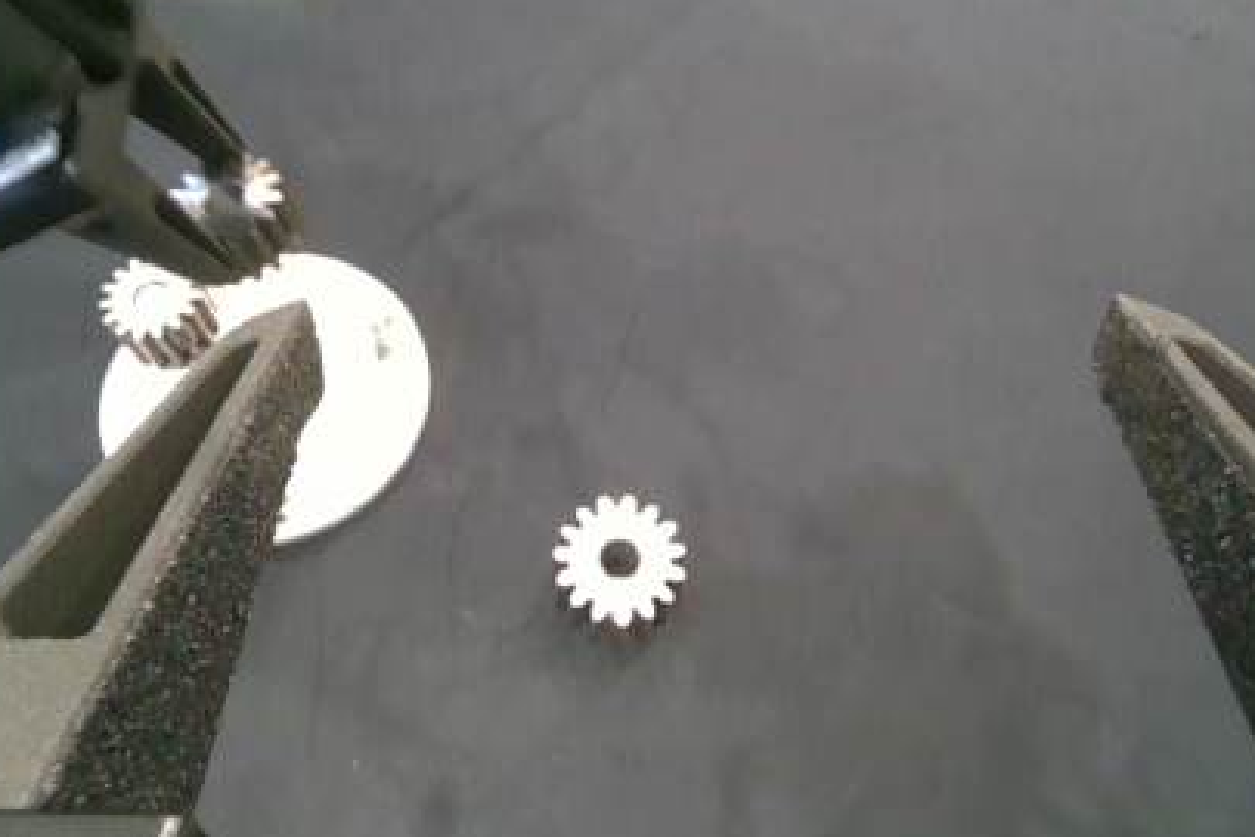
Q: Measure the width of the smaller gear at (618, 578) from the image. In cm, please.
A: 4.7 cm
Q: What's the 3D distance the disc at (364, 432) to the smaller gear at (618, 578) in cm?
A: 12.3 cm
